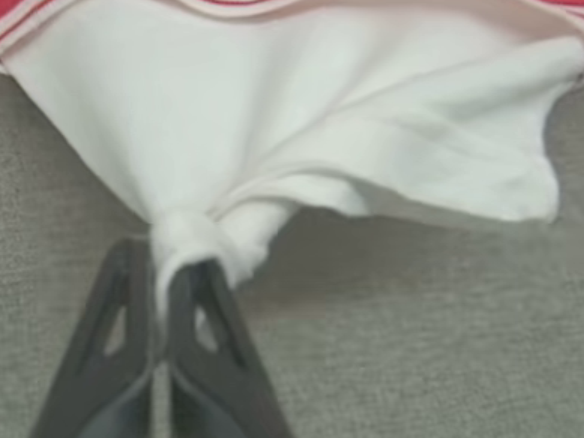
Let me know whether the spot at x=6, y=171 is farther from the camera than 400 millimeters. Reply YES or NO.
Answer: NO.
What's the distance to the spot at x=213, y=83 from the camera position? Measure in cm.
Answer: Around 16.0 centimeters.
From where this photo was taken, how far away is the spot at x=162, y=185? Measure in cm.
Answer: Around 14.4 centimeters.
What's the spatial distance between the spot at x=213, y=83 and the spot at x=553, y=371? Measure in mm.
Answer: Around 116 millimeters.
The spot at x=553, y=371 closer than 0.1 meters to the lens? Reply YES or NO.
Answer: NO.
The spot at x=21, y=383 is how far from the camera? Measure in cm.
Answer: Around 16.0 centimeters.
